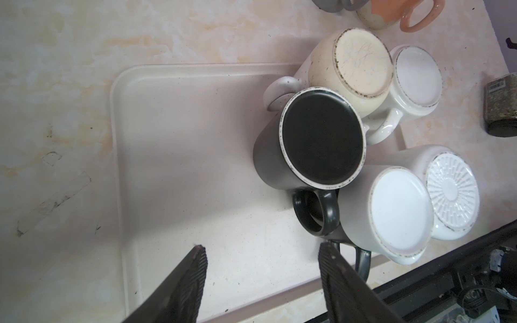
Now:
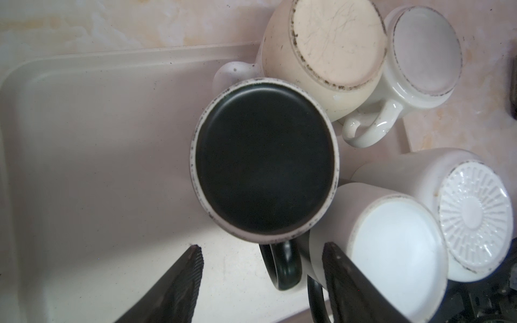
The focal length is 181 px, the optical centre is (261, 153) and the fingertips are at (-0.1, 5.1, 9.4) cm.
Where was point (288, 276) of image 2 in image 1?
[331, 219]
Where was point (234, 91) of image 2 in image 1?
[302, 94]
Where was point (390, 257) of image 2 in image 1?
[396, 207]
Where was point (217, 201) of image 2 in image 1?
[294, 160]
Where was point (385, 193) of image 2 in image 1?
[391, 166]
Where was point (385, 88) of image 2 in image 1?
[390, 100]
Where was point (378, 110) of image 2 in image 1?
[384, 116]
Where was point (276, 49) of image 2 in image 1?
[322, 69]
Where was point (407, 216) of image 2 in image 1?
[405, 181]
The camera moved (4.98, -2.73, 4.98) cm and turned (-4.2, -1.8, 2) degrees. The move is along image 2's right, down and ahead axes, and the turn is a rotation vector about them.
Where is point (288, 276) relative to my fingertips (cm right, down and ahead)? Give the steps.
Match in image 1: (331, 219)
Lens distortion: small
With the camera's turn undone = (331, 219) rotated by (4.2, 1.8, -2) degrees = (338, 203)
Parallax in y = 203 - 276 = -73 px
Pixels from centre = 203 - 153 = 50 px
Depth = (focal length * move down - pixels from centre * move ahead) / parallax = (181 * (-2.73) - 50 * 4.98) / (-73) = (-494.13 - 249) / (-73) = -743.13 / (-73) = 10.2 cm
Right of the camera ~ 1.5 cm
Down from the camera ~ 6.5 cm
Offset = (right, down, depth) - fingertips = (1.5, 6.5, 10.2) - (-0.1, 5.1, 9.4) = (1.6, 1.4, 0.8) cm
Is that point where the fingertips would close? maybe
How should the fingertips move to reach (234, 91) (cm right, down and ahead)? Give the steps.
Match in image 1: (302, 94)
Lens distortion: small
With the camera's turn undone = (302, 94) rotated by (4.2, 1.8, -2) degrees = (307, 77)
Parallax in x = 307 - 234 = 73 px
Pixels from centre = 307 - 261 = 46 px
Depth = (focal length * move right - pixels from centre * move ahead) / parallax = (181 * 4.98 - 46 * 4.98) / 73 = (901.38 - 229.08) / 73 = 672.3 / 73 = 9.2 cm
Right of the camera ~ -1.4 cm
Down from the camera ~ -3.0 cm
Offset = (right, down, depth) - fingertips = (-1.4, -3.0, 9.2) - (-0.1, 5.1, 9.4) = (-1.3, -8.1, -0.2) cm
Is that point where the fingertips would close? no
